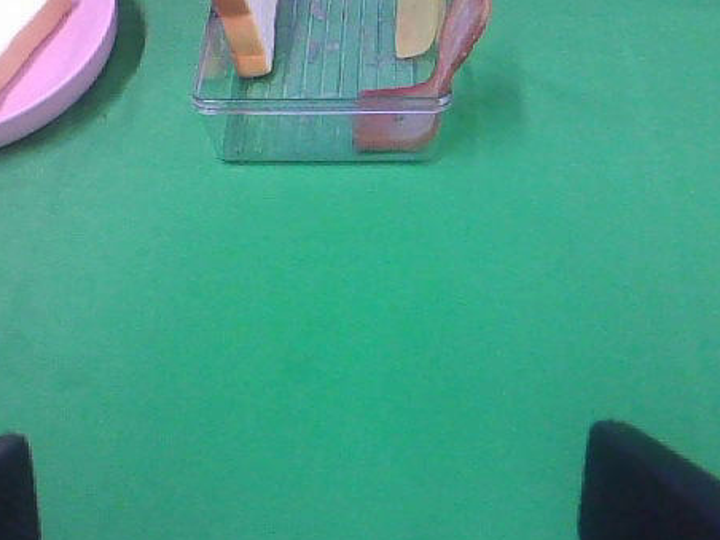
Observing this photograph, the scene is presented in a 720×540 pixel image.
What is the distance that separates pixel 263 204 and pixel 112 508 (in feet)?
0.558

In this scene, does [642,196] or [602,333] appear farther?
[642,196]

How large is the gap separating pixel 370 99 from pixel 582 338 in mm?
150

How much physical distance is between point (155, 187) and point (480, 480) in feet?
0.748

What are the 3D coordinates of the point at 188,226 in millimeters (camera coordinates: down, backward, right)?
(-23, -411, -89)

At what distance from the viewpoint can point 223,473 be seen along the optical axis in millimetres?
336

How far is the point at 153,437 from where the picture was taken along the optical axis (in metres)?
0.345

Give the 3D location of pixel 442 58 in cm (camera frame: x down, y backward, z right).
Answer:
(-10.3, -39.2, 3.9)

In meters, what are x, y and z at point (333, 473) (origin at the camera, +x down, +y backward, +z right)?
(0.086, -0.335, -0.011)

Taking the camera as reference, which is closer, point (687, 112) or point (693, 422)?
point (693, 422)

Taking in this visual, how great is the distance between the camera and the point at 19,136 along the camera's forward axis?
0.437m

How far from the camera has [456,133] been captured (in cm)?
44.2

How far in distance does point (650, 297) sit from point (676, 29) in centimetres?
19.0

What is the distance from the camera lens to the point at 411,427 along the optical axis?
1.132 feet

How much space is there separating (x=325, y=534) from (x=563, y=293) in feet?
0.515

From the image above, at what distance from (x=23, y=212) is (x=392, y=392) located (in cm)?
22.3

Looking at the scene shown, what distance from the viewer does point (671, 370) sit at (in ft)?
1.177

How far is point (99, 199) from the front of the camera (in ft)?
1.387

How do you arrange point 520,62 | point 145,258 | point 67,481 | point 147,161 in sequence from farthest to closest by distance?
point 520,62 → point 147,161 → point 145,258 → point 67,481

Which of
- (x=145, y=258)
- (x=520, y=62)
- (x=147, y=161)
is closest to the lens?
(x=145, y=258)

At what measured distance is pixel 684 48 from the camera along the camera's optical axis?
47.3cm

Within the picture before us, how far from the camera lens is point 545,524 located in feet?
1.055
